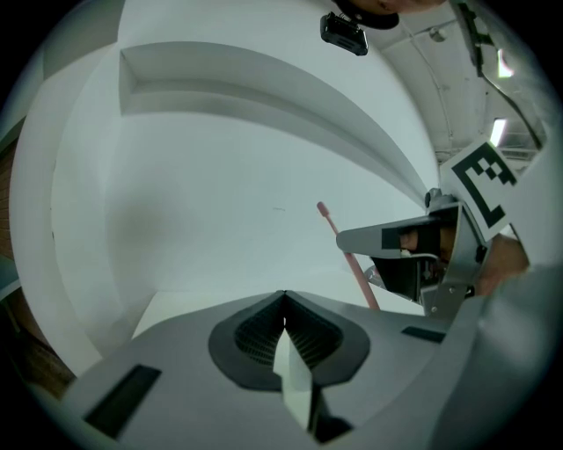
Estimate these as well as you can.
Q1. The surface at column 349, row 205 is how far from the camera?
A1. about 62.3 centimeters

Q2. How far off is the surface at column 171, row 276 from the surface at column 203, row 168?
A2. about 34.8 centimeters

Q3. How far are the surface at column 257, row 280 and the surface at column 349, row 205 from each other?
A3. about 55.4 centimeters

